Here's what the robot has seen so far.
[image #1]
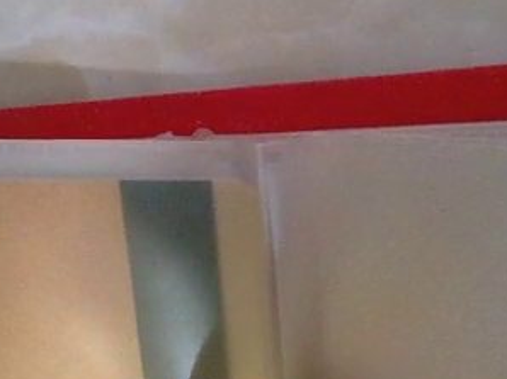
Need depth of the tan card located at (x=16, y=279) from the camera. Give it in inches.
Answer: The depth is 4.2 inches.
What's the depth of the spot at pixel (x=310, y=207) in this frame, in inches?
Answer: Looks like 3.4 inches.
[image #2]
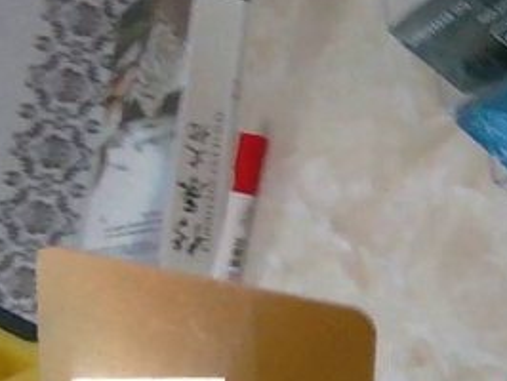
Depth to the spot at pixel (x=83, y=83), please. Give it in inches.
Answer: Its depth is about 26.6 inches.
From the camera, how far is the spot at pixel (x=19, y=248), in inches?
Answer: I'd say 26.3 inches.
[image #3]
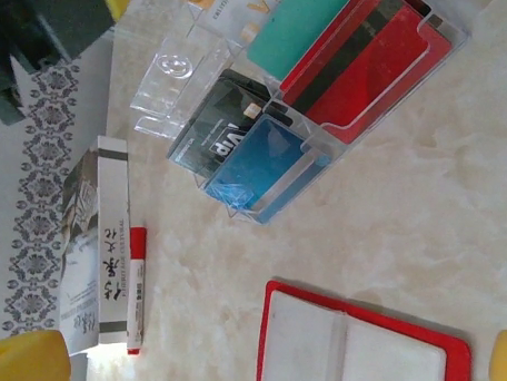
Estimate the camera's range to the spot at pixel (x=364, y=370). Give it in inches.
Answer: Looks like 9.5 inches.
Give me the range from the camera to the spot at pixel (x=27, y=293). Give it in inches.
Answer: Its depth is about 26.6 inches.
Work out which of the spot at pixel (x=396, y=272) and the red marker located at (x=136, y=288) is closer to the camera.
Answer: I'd say the spot at pixel (x=396, y=272).
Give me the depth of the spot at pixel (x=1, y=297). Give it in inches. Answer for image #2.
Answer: About 26.3 inches from the camera.
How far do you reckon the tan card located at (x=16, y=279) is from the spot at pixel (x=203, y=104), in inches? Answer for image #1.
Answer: 1.7 inches
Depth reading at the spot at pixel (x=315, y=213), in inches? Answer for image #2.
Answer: It's about 16.4 inches away.
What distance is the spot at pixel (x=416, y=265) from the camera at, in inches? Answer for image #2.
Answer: The spot at pixel (x=416, y=265) sits about 13.2 inches away.
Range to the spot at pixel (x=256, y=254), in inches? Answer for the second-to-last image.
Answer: Somewhere near 18.3 inches.
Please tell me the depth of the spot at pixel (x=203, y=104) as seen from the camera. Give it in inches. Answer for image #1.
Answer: About 3.6 inches.
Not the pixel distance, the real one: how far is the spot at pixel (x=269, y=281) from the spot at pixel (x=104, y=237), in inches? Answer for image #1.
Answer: The distance is about 1.0 inches.
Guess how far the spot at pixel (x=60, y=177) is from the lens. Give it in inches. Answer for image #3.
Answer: It's 28.6 inches away.
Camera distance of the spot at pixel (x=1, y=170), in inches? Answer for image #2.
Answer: 25.8 inches from the camera.
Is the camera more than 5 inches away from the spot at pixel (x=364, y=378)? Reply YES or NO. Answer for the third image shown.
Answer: YES
